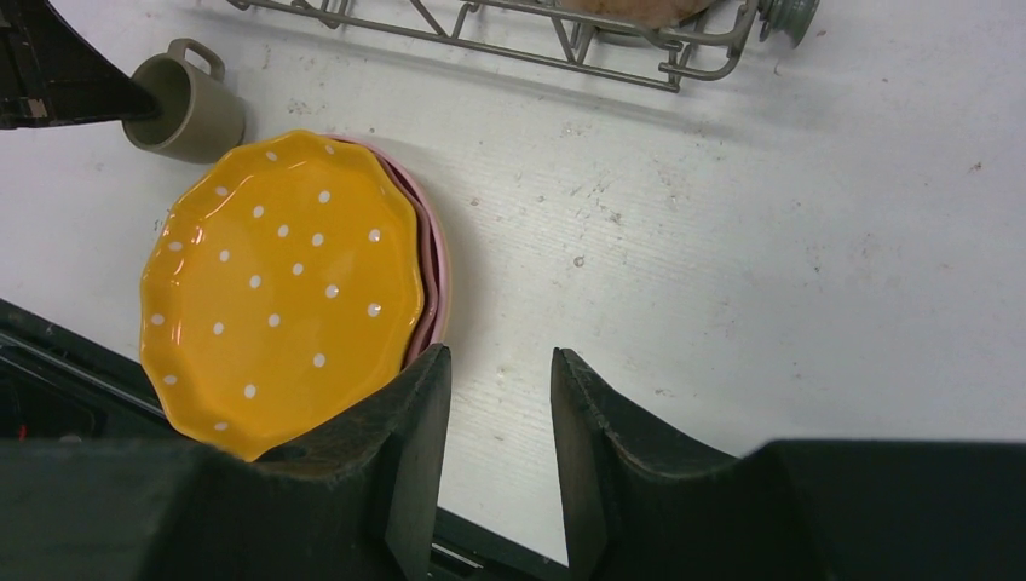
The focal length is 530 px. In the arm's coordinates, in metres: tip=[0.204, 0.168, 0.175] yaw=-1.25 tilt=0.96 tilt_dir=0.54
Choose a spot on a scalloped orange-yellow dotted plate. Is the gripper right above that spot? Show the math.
Scalloped orange-yellow dotted plate: at (283, 293)
Where the gripper would land: (586, 334)
Offset right in the picture: about -0.176 m
Offset up in the picture: about 0.024 m
Picture right, in the arm's axes = (cos(yaw), sin(yaw)) = (cos(-1.25), sin(-1.25)) = (0.315, -0.949)
Picture up, in the arm's axes = (-sin(yaw), cos(yaw)) = (0.949, 0.315)
Move = offset right * picture right + offset up * picture up = -0.176 * (0.315, -0.949) + 0.024 * (0.949, 0.315) = (-0.033, 0.175) m
Target = tip + move = (0.204, 0.168) + (-0.033, 0.175) = (0.171, 0.343) m
Distance to move = sqrt((-0.033)^2 + 0.175^2) = 0.178 m
Lined up (within 0.02 m)? 0.178 >= 0.02, so no
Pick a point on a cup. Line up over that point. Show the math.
Cup: at (194, 132)
Where the gripper would land: (586, 334)
Offset right in the picture: about -0.256 m
Offset up in the picture: about 0.133 m
Picture right, in the arm's axes = (cos(yaw), sin(yaw)) = (cos(-1.25), sin(-1.25)) = (0.315, -0.949)
Picture up, in the arm's axes = (-sin(yaw), cos(yaw)) = (0.949, 0.315)
Move = offset right * picture right + offset up * picture up = -0.256 * (0.315, -0.949) + 0.133 * (0.949, 0.315) = (0.046, 0.285) m
Target = tip + move = (0.204, 0.168) + (0.046, 0.285) = (0.250, 0.453) m
Distance to move = sqrt(0.046^2 + 0.285^2) = 0.289 m
Lined up already (within 0.02 m)? 0.289 >= 0.02, so no
